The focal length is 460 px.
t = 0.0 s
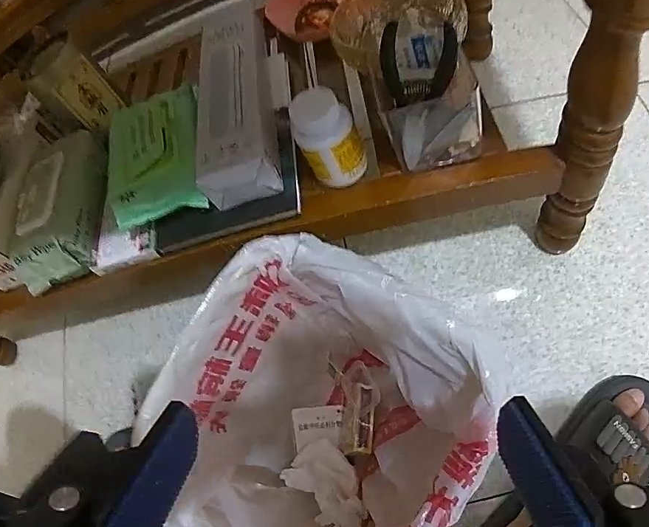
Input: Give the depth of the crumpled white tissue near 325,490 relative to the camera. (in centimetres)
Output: 39.7 cm
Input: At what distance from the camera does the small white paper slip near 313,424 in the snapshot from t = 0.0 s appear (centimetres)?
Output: 45.6 cm
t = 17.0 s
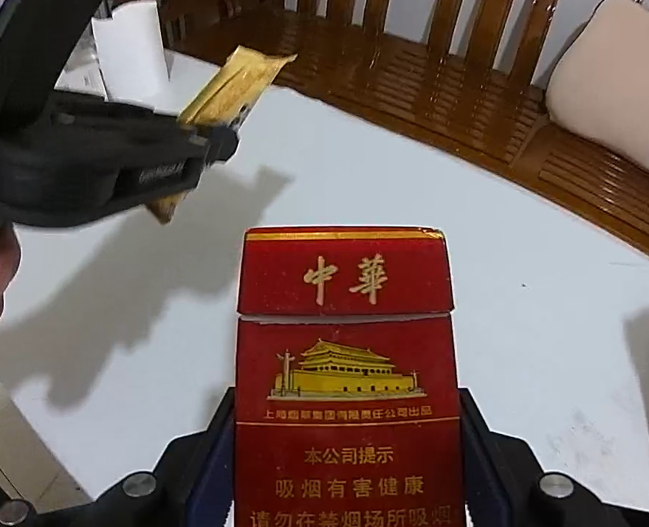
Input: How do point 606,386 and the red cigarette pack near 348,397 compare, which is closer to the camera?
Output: The red cigarette pack near 348,397
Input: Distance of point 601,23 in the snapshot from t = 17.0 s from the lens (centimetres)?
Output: 82.2 cm
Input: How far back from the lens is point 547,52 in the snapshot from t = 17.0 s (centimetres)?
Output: 103.8 cm
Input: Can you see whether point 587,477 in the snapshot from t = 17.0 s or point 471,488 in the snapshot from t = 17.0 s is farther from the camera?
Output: Point 587,477 in the snapshot from t = 17.0 s
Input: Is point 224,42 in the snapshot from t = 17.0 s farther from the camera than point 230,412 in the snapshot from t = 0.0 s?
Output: Yes
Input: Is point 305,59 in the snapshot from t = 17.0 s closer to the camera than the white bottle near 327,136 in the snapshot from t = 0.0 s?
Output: No
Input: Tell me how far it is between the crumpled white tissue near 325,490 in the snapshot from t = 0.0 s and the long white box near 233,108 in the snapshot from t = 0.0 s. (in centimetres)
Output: 36.6 cm
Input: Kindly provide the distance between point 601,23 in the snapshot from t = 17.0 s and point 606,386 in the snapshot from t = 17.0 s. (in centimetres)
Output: 94.6 cm
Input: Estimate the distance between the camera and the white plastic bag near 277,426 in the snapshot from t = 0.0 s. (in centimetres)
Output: 45.8 cm
